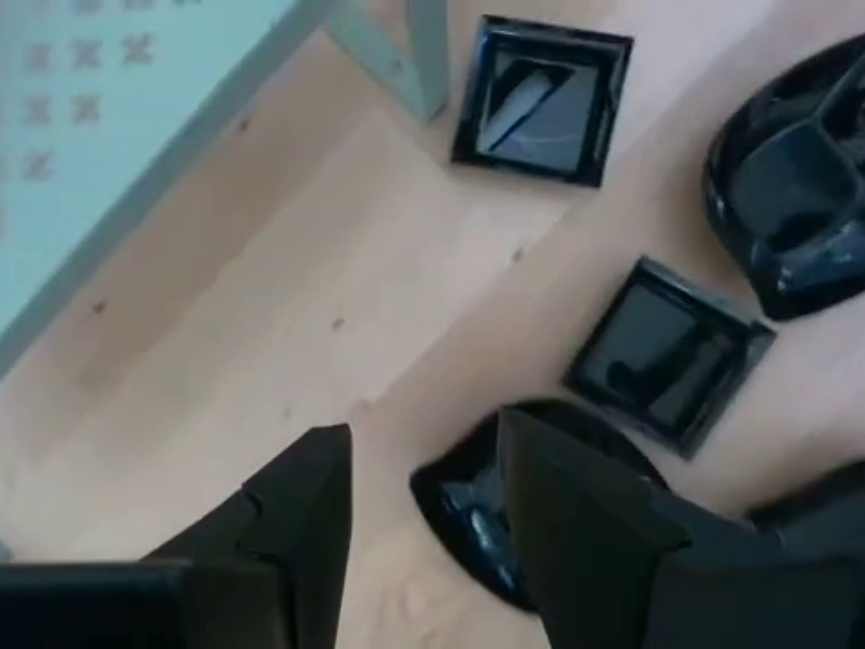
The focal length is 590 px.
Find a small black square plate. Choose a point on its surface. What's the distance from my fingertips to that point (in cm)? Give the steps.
Where the fingertips would meet: pixel (419, 432), depth ≈ 11.0 cm
Small black square plate: pixel (546, 73), depth ≈ 23.7 cm
Ahead = object depth - fingertip depth = 23.7 - 11.0 = 12.7 cm
Right of the fingertips ≈ 6.4 cm
Down from the fingertips ≈ -12.4 cm
Distance = √(ahead² + right² + down²) = √(12.7² + 6.4² + (-12.4)²) = 18.9 cm
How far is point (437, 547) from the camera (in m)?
0.26
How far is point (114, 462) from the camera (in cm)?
28.4
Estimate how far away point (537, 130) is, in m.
0.24
